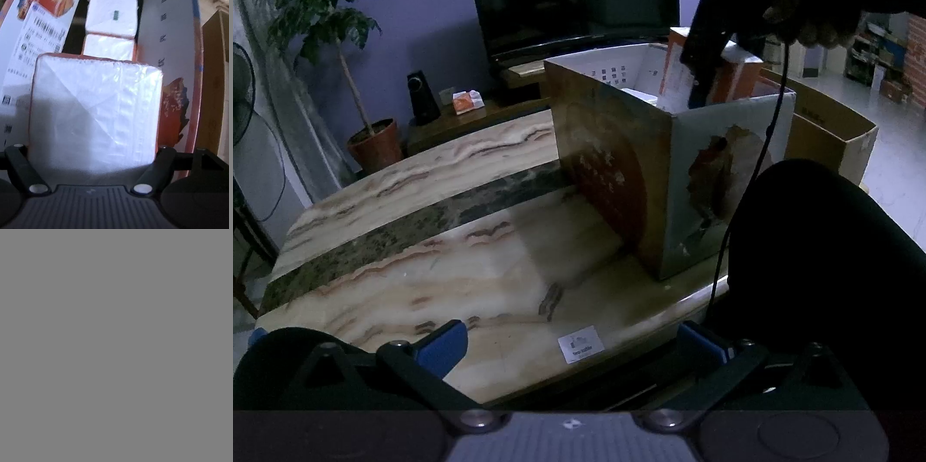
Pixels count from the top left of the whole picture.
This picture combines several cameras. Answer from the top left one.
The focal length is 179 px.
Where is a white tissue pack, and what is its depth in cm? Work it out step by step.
Location: (95, 110)
Edges: (29, 118), (157, 129)
Size in the image = sqrt((157 - 29)^2 + (129 - 118)^2) = 128 px
True size ≈ 6.6 cm
Depth = focal length * true size / size in the image = 179 * 6.6 / 128 = 9.2 cm
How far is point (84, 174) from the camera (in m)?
0.09
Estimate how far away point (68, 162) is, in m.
0.09
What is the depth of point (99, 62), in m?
0.09
